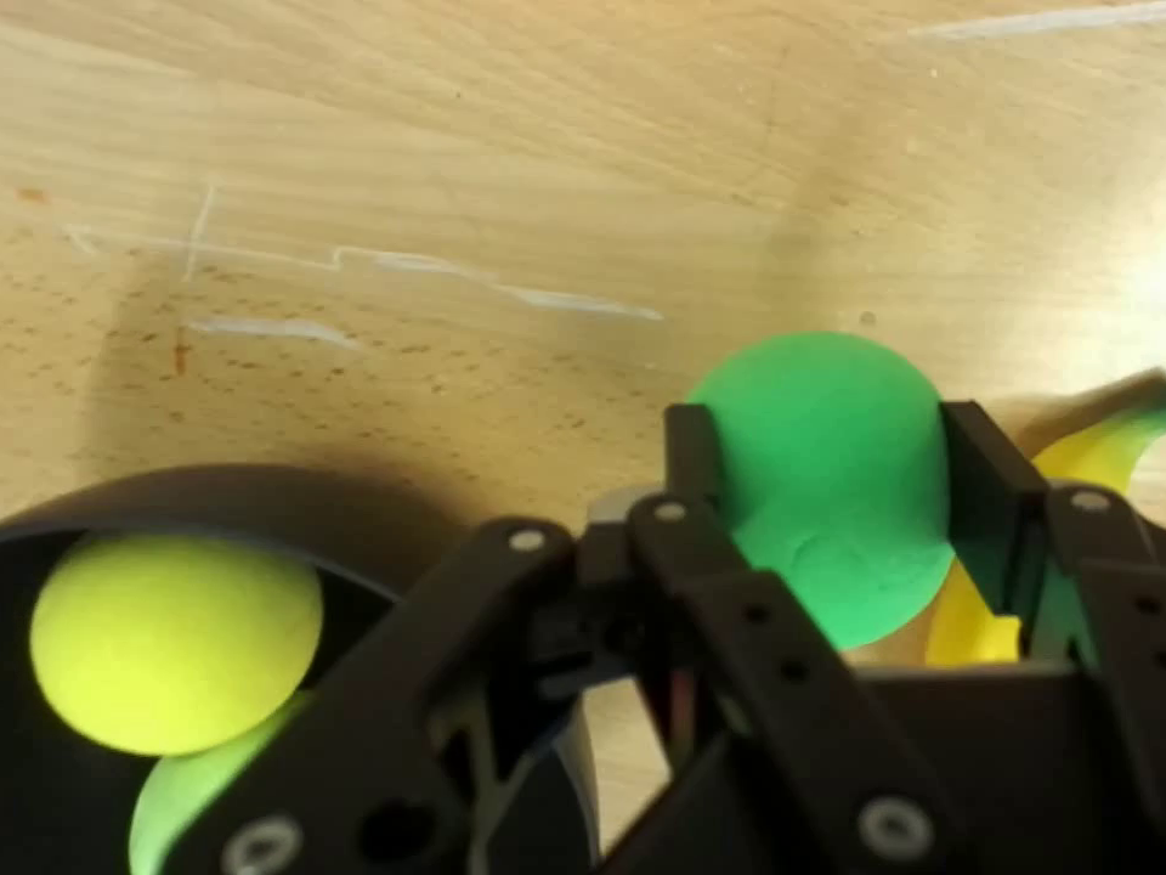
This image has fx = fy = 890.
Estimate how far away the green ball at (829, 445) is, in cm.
16.6
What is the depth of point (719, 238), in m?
0.204
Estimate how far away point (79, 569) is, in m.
0.190
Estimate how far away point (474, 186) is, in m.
0.202
